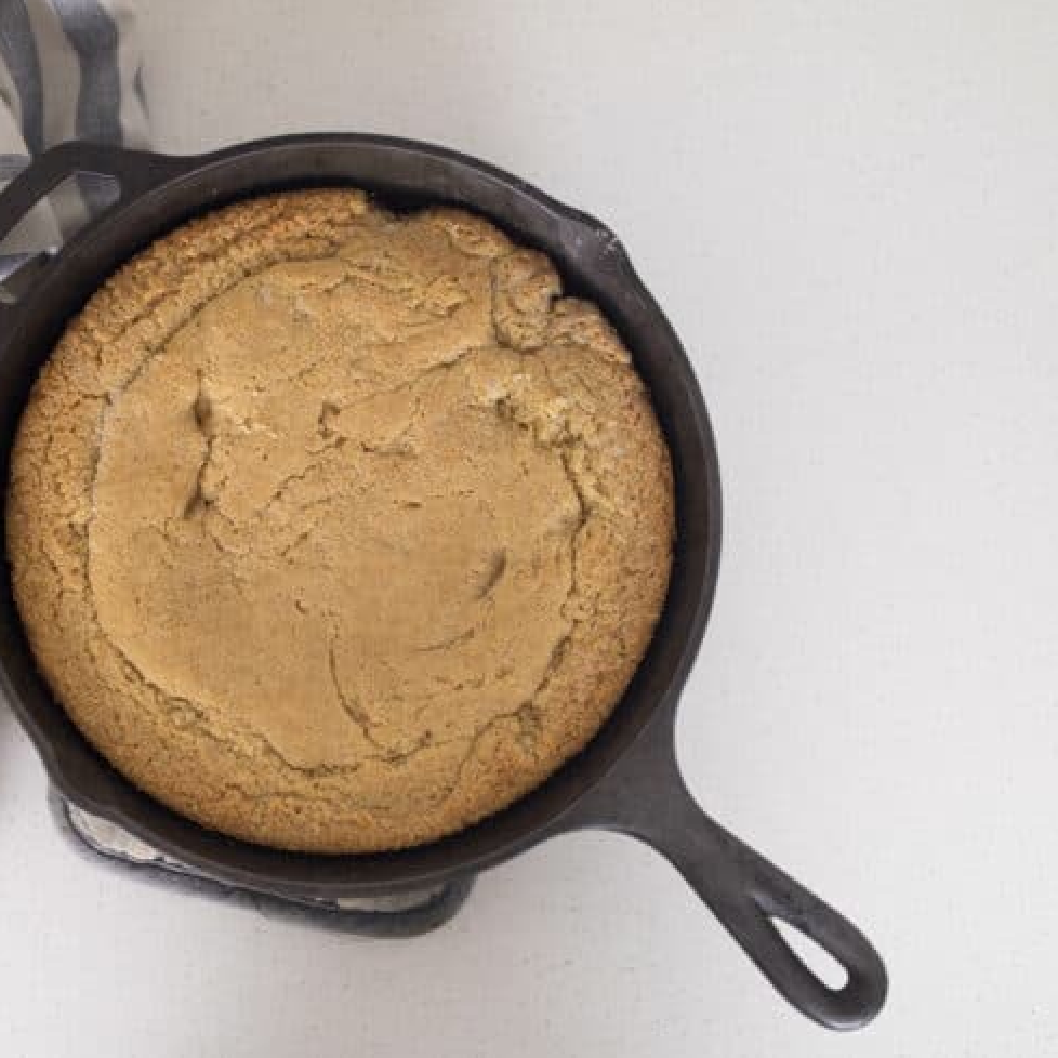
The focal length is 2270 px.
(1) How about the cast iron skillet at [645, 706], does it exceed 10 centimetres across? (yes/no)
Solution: yes
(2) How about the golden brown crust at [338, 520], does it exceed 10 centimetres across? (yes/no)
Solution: yes
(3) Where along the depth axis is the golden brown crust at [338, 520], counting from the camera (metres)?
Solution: 0.853
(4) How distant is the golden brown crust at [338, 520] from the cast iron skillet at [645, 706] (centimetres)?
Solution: 13.4
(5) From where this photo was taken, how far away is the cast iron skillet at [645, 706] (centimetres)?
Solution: 84.5
